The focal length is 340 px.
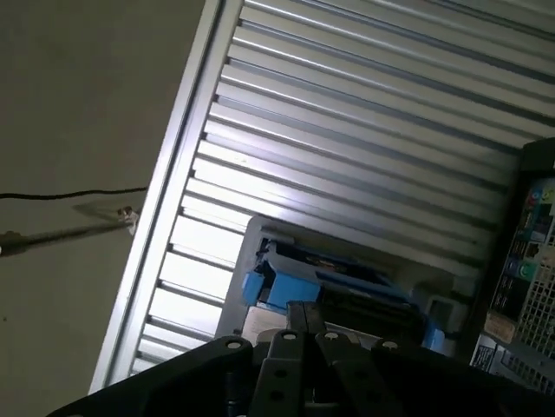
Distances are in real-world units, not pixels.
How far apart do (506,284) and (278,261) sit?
0.238 metres

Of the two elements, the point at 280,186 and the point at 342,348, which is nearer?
the point at 342,348

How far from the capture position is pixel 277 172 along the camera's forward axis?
34.3 cm

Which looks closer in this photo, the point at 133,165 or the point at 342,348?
the point at 342,348

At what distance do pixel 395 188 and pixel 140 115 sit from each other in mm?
1007

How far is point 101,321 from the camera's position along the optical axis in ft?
3.720

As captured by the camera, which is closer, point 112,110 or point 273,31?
point 273,31

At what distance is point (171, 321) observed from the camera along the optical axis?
34.9cm

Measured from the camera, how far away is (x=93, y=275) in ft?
3.708

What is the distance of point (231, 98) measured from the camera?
1.125ft

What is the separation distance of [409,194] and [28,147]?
1276 millimetres

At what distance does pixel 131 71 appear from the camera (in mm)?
1120

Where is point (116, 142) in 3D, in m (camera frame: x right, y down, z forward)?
(-0.535, -0.231, 1.129)

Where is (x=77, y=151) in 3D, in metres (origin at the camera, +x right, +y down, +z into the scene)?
(-0.670, -0.204, 1.135)

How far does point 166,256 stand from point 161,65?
964 mm

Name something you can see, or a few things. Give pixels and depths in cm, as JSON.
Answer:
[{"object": "disk", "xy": [334, 292], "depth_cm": 19.6}]

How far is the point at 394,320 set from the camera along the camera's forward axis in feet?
0.640

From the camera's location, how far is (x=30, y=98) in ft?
3.733
